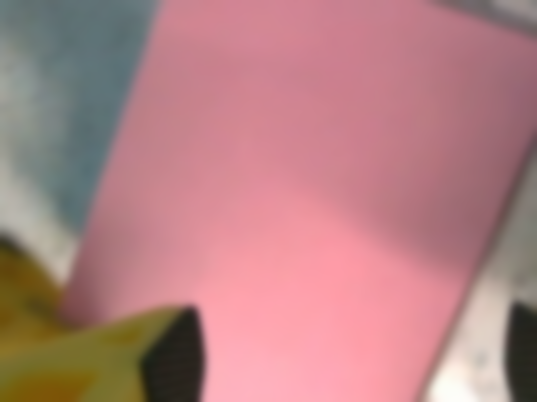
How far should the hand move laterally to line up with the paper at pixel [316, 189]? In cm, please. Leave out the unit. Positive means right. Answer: -0.9
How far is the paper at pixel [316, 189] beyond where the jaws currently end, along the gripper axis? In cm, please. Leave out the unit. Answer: 4.6
